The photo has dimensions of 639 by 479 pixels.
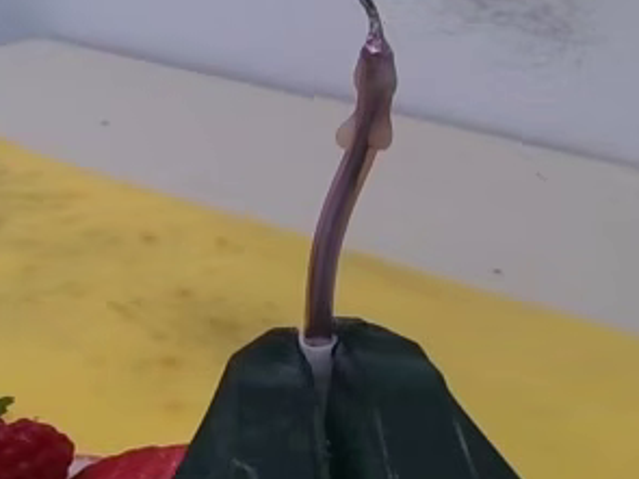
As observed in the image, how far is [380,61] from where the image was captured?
99 millimetres

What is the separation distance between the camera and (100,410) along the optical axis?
0.919ft

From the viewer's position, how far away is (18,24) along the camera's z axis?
80.5 cm

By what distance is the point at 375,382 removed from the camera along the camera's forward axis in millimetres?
80

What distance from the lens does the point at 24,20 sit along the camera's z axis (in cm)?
79.9

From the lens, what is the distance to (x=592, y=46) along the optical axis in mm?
558

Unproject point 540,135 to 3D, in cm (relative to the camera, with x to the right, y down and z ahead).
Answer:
(14.8, -7.0, 59.2)

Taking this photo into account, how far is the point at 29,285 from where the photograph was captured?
1.170 feet

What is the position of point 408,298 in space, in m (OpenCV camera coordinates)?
(0.038, 0.026, 0.376)

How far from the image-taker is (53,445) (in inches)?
5.18

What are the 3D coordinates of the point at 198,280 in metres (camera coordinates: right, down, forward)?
(-0.055, 0.019, 0.374)

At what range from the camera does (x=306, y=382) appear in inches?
3.17

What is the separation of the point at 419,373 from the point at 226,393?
0.061 feet
